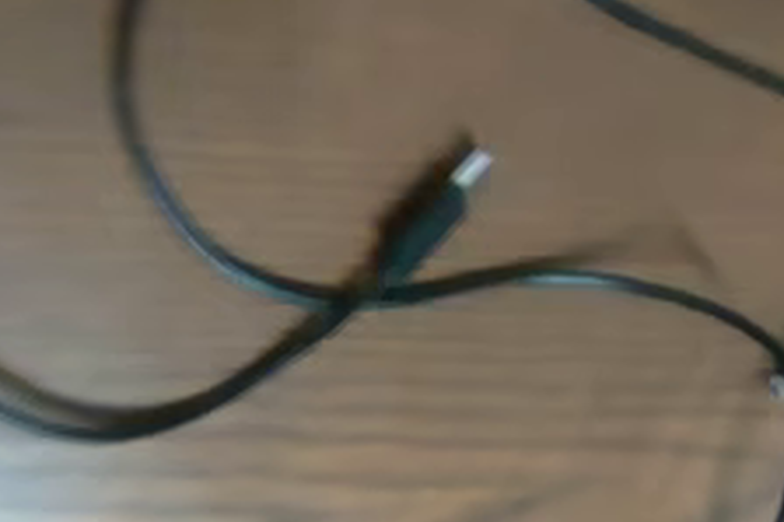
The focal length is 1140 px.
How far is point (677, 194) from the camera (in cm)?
36.1
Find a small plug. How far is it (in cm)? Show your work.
Position in the image: (428, 211)
Edge pixels: (375, 274), (482, 149)
Apparent span = √((482 − 375)² + (274 − 149)²) = 165 px
Real span ≈ 4.8 cm
Distance = focal length × real span ÷ apparent span = 1140 × 4.8 ÷ 165 = 33.2 cm
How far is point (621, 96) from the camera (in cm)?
34.6
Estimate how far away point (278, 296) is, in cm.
30.8
